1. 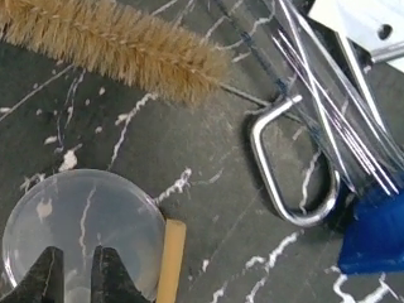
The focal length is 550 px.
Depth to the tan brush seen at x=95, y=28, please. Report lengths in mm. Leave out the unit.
189
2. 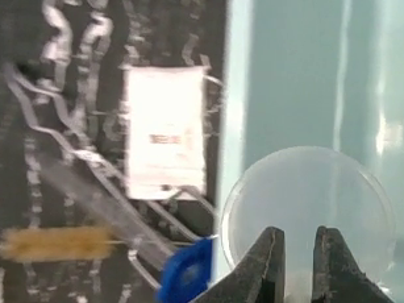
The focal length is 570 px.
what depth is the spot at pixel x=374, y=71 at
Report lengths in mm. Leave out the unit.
346
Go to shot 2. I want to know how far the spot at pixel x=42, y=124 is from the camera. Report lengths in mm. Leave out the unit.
504
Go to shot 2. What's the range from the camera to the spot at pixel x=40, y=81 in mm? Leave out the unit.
505
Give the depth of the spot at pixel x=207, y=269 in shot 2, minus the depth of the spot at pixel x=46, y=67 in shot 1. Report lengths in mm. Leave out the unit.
192
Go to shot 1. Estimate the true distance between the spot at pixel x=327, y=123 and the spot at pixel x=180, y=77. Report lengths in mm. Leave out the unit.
60
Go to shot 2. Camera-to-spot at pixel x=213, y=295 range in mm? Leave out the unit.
96
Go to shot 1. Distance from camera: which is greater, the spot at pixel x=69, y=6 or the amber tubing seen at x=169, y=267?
amber tubing seen at x=169, y=267
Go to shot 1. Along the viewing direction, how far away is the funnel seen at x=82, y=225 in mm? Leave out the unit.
217
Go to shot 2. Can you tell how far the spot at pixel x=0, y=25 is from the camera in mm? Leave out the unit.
527
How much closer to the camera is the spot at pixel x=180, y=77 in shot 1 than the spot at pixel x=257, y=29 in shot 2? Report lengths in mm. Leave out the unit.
48
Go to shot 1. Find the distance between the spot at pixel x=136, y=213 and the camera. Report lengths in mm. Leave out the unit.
219
